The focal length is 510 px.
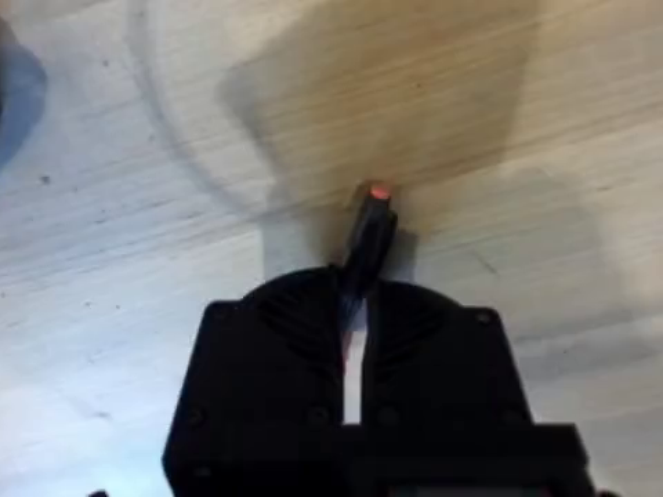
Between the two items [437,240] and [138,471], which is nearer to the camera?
[437,240]

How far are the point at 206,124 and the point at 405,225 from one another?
8.3cm

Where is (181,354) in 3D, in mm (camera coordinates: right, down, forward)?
(-69, 49, 237)

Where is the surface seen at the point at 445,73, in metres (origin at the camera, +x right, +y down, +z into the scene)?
(0.038, -0.059, 0.167)

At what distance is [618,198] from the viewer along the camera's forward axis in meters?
0.186

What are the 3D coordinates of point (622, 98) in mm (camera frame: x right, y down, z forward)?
(99, -51, 168)

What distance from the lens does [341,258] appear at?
206mm

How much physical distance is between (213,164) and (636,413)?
0.753ft

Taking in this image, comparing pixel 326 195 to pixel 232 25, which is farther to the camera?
pixel 326 195

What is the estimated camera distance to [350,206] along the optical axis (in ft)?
0.636

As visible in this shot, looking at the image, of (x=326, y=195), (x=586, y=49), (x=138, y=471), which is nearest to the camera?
(x=586, y=49)

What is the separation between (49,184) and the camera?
0.643ft

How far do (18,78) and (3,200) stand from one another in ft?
0.168

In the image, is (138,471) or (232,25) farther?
(138,471)

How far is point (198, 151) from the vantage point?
0.186m

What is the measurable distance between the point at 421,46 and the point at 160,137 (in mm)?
97

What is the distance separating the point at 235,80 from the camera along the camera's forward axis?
0.566 feet

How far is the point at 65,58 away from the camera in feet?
0.564

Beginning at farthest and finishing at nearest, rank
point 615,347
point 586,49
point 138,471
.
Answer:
point 138,471, point 615,347, point 586,49

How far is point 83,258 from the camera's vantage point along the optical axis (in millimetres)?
213

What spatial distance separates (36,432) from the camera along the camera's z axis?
270 mm

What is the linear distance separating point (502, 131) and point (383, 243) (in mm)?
61

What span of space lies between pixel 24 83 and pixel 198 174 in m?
0.065
